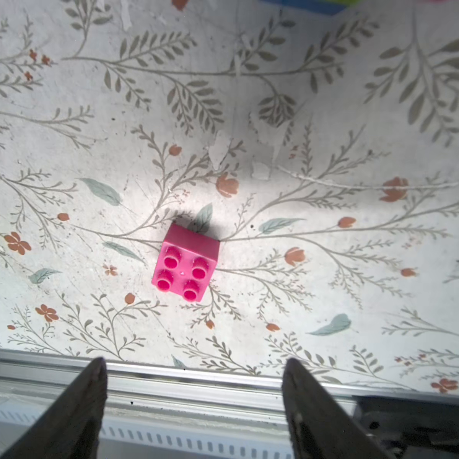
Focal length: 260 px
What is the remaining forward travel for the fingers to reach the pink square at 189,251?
about 5.6 centimeters
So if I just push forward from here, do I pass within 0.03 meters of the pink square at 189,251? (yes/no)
yes
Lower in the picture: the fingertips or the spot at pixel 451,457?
the spot at pixel 451,457
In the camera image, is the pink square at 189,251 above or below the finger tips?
above
